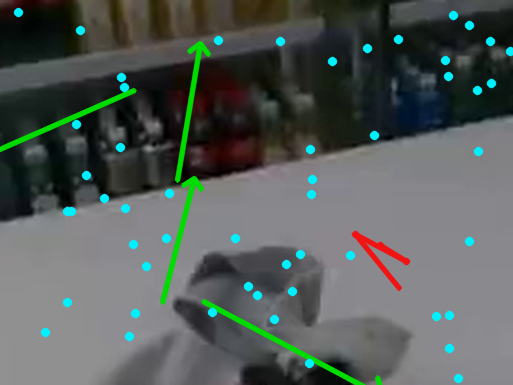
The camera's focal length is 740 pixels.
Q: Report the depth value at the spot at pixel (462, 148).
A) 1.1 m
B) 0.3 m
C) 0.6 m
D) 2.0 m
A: C
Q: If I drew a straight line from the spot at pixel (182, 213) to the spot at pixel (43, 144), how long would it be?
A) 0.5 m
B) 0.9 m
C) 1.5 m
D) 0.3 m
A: B
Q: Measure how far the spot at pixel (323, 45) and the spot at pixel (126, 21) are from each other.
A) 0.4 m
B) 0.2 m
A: A
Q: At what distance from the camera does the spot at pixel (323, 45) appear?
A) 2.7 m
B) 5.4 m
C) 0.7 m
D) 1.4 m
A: D
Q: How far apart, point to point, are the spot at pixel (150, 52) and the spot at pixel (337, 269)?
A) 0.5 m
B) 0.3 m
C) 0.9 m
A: C
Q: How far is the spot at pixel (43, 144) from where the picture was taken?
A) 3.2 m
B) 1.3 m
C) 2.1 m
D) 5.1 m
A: B
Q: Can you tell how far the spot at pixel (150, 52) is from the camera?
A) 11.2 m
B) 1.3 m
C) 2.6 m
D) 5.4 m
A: B
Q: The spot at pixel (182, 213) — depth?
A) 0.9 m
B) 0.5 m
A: B
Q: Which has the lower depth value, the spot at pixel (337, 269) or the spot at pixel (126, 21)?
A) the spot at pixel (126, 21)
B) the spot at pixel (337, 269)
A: B
